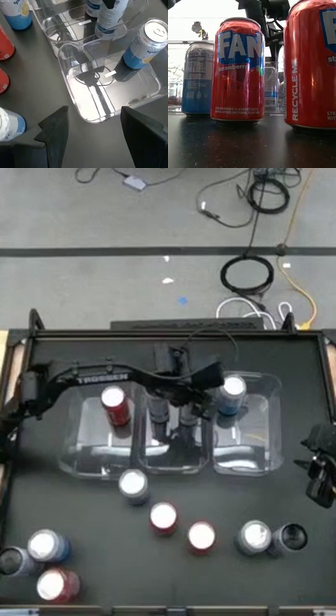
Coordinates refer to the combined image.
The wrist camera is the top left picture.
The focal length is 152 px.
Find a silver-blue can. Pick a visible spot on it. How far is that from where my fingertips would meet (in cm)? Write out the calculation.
Where the fingertips would meet: pixel (96, 111), depth ≈ 10.9 cm
Silver-blue can: pixel (144, 44), depth ≈ 31.0 cm
Forward = object depth - fingertip depth = 31.0 - 10.9 = 20.1 cm
Right of the fingertips ≈ 11.9 cm
Down from the fingertips ≈ -10.3 cm
Total distance = √(forward² + right² + down²) = √(20.1² + 11.9² + (-10.3)²) = 25.5 cm
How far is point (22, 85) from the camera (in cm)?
38.3
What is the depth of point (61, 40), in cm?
43.0
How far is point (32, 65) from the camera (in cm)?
40.0
